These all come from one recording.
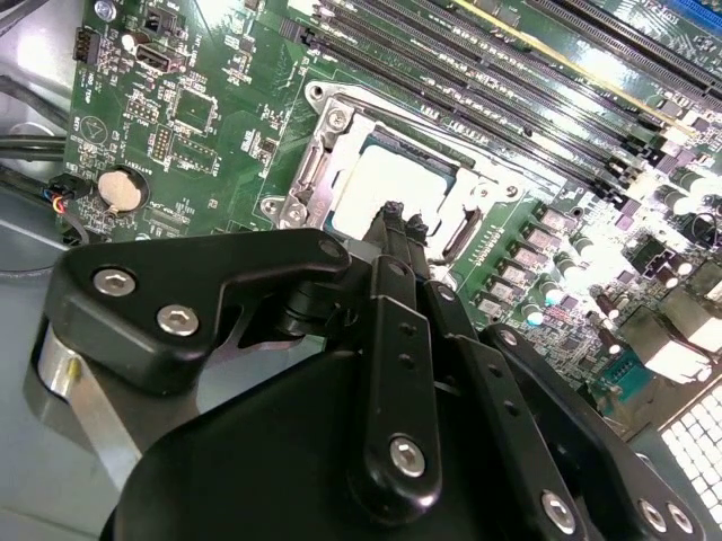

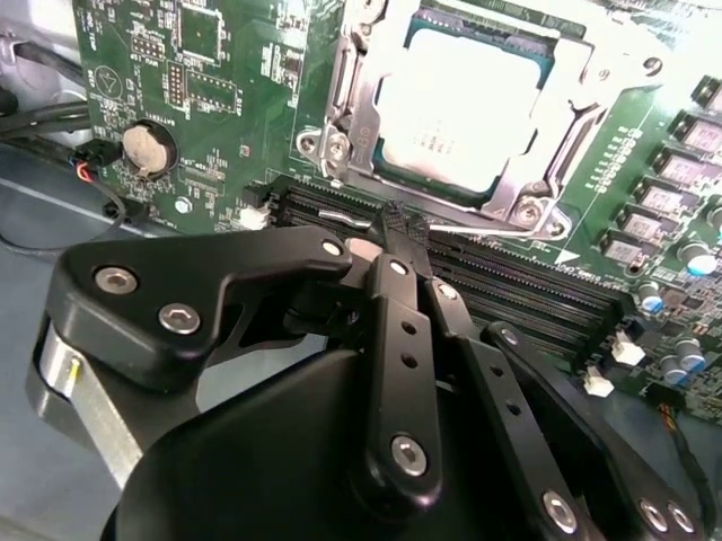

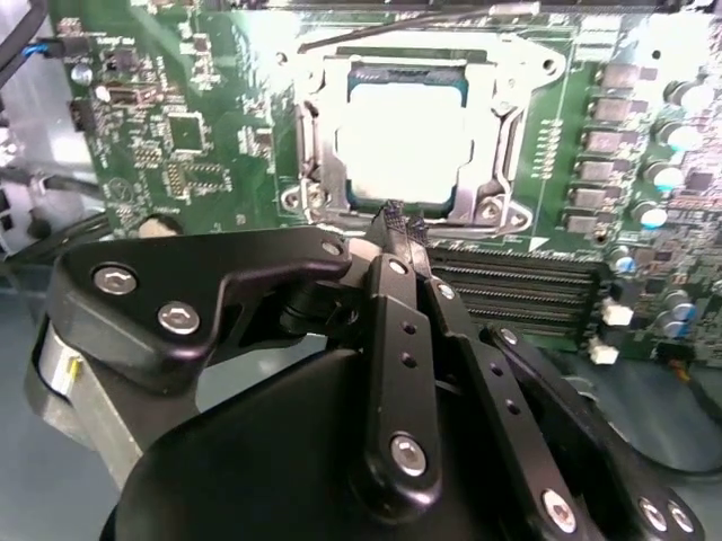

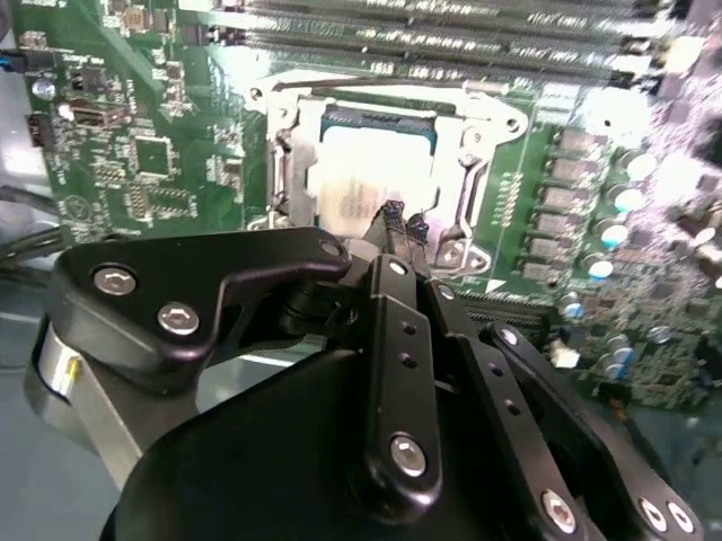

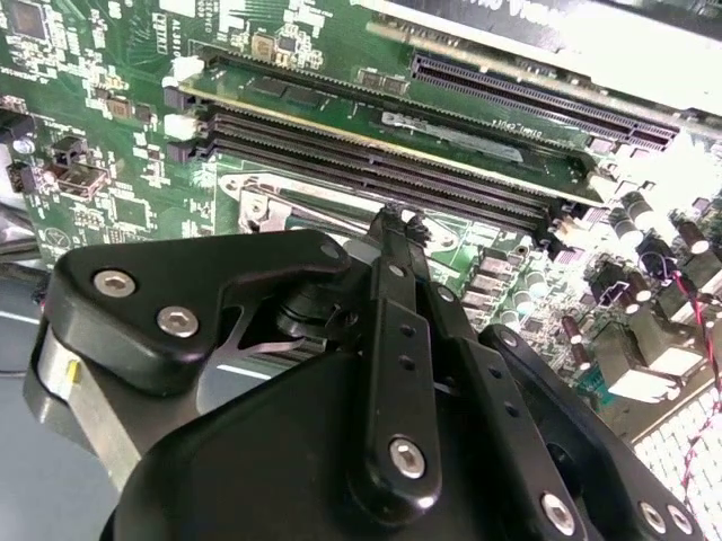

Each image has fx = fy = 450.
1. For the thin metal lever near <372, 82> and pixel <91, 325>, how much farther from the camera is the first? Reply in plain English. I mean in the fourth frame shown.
Something like 0.091m.
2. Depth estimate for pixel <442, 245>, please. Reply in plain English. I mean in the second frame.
It's 0.172m away.
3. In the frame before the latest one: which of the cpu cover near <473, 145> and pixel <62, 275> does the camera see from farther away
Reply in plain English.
The cpu cover near <473, 145>.
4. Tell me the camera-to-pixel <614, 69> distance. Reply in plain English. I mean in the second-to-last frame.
About 0.144m from the camera.
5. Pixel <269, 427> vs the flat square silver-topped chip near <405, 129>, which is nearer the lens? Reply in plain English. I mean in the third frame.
The nearer one is pixel <269, 427>.
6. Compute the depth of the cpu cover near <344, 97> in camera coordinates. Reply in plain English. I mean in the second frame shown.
I'd say 0.146m.
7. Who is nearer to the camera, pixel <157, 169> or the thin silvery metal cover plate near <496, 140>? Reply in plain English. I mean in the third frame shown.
the thin silvery metal cover plate near <496, 140>
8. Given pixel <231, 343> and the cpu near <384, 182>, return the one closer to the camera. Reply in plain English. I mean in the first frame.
Pixel <231, 343>, it seems.
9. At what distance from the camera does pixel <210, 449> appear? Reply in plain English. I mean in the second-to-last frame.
Looks like 0.059m.
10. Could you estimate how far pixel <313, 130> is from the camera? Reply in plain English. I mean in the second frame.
Maybe 0.162m.
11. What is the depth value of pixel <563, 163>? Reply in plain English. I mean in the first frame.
The camera is 0.188m from pixel <563, 163>.
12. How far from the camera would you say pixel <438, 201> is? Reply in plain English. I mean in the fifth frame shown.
About 0.175m.
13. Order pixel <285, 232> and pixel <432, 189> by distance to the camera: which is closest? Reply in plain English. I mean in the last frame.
Pixel <285, 232>, by the look of it.
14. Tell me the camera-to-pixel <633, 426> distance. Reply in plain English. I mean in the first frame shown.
Depth: 0.224m.
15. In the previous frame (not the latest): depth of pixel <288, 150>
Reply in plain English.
It's 0.169m away.
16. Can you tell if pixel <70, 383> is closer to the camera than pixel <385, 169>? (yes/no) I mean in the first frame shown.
yes
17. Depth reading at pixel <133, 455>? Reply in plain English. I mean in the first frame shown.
About 0.062m.
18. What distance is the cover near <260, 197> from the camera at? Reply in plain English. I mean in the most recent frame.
It's roughly 0.182m from the lens.
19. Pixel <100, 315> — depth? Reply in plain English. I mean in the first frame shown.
0.065m from the camera.
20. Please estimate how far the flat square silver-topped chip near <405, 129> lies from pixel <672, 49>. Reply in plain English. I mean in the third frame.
Straight line: 0.087m.
